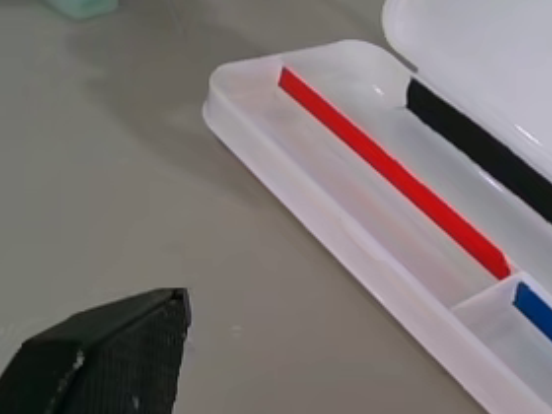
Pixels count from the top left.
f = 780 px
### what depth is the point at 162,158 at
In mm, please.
289 millimetres

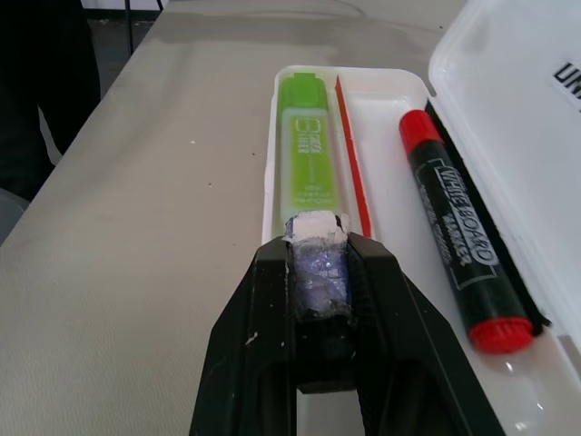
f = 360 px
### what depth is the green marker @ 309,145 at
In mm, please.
167 millimetres

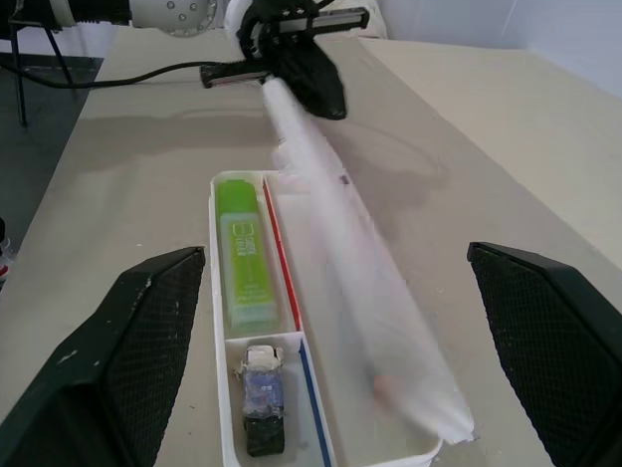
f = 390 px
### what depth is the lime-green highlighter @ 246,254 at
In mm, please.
223 millimetres

